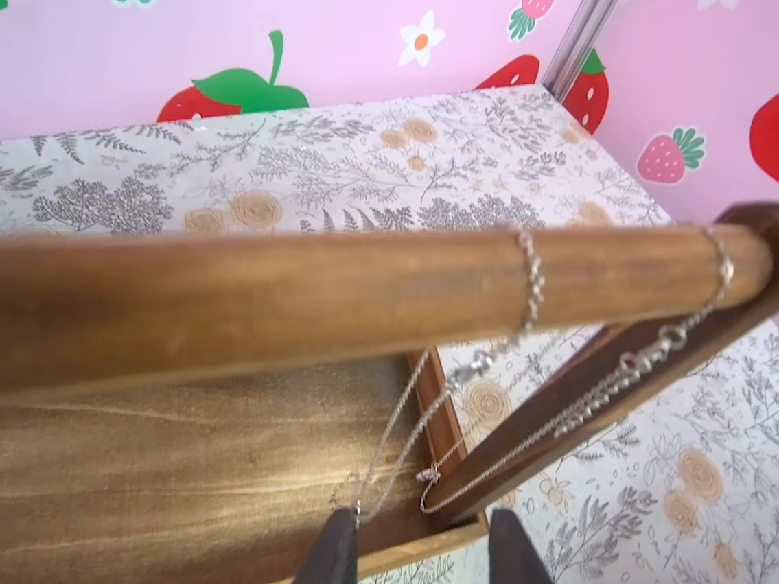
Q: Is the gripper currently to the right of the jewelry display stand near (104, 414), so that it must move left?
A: Yes.
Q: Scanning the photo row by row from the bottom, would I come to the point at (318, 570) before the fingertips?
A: Yes.
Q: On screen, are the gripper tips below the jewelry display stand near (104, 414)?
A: Yes.
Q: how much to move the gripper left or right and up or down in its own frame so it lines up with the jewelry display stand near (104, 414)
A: Left by 185 mm / down by 100 mm.
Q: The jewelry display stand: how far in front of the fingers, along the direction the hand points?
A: About 133 mm.
